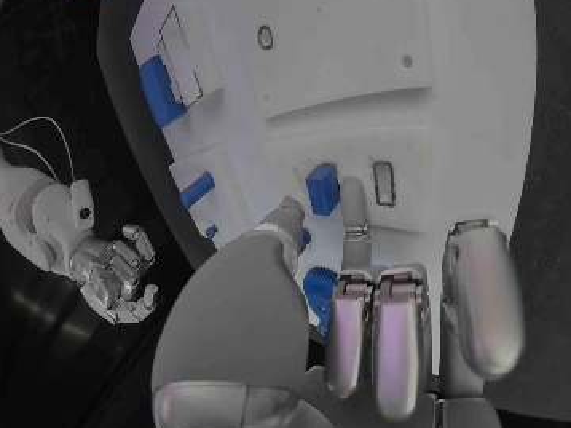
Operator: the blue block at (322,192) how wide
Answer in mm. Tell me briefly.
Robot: Edge to edge, the blue block at (322,192) spans 19 millimetres.
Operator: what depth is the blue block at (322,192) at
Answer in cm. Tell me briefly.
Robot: In this image, the depth of the blue block at (322,192) is roughly 12.1 centimetres.
